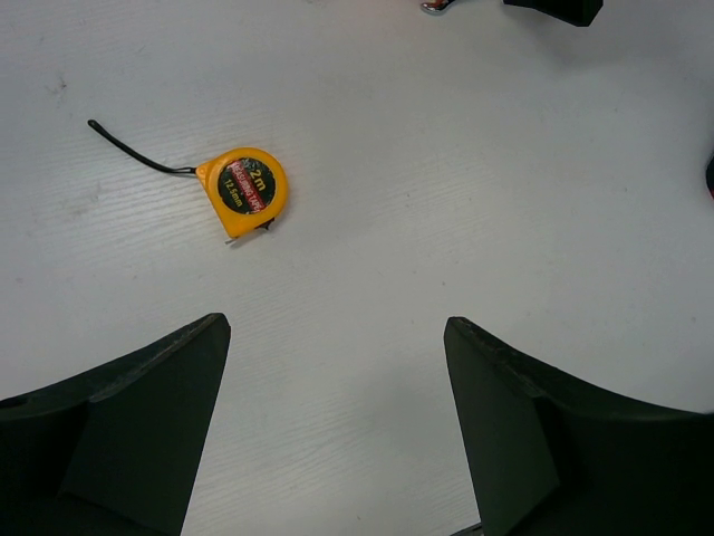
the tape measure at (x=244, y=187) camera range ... 304 millimetres.
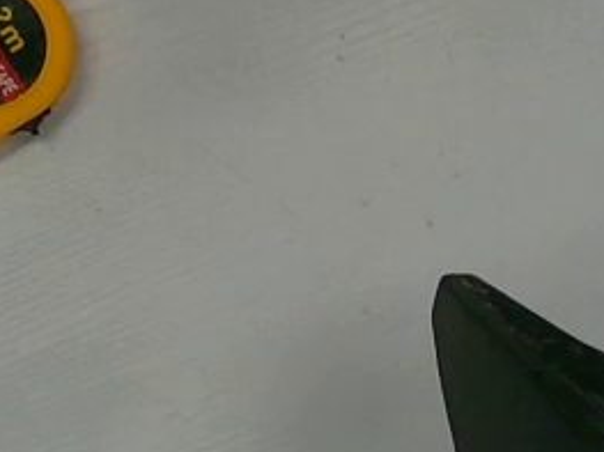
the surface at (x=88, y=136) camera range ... 303 millimetres.
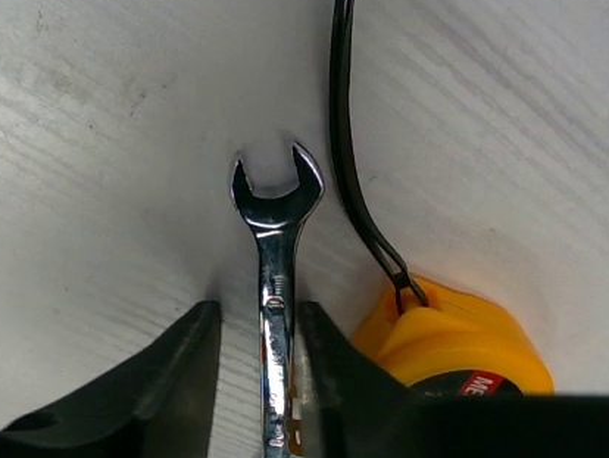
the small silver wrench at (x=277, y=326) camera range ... 142 millimetres.
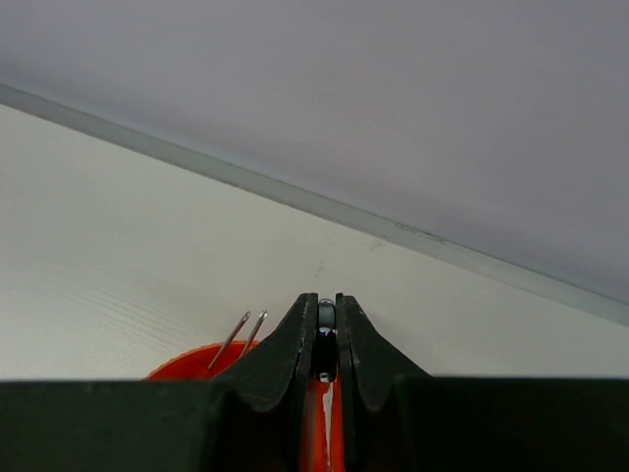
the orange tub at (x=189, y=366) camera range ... 250 millimetres.
